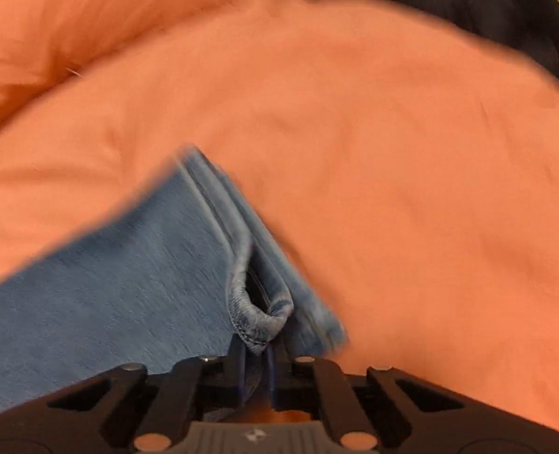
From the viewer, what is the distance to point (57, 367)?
15.9 centimetres

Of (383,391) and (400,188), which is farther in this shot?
(400,188)

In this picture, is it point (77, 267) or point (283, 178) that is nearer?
point (77, 267)

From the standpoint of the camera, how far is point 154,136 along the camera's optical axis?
28.8 cm

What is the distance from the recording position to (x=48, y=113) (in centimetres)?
41.4

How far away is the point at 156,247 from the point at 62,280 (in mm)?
72

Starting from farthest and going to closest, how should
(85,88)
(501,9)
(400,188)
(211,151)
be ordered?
(501,9) → (85,88) → (211,151) → (400,188)

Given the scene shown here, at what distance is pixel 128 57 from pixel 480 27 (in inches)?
24.03

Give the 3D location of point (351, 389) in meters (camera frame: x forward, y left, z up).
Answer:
(0.076, -0.018, -0.038)

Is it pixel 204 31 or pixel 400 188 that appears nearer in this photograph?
pixel 400 188

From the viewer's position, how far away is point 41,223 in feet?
0.86

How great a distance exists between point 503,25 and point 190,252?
696 mm

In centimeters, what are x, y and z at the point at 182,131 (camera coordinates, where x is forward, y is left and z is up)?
(28.3, 8.2, 8.3)

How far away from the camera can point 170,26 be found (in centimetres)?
50.4

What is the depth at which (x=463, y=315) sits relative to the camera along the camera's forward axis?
0.17 meters

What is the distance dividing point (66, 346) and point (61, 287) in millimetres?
39

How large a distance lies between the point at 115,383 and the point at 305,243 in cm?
14.3

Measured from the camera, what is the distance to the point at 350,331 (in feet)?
0.56

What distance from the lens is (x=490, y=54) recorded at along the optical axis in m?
0.31

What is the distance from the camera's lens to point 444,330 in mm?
164

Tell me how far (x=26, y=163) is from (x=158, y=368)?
345 millimetres

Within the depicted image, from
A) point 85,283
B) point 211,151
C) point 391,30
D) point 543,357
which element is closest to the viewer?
point 543,357

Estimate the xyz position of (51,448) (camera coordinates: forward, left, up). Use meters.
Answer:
(0.043, 0.041, -0.039)
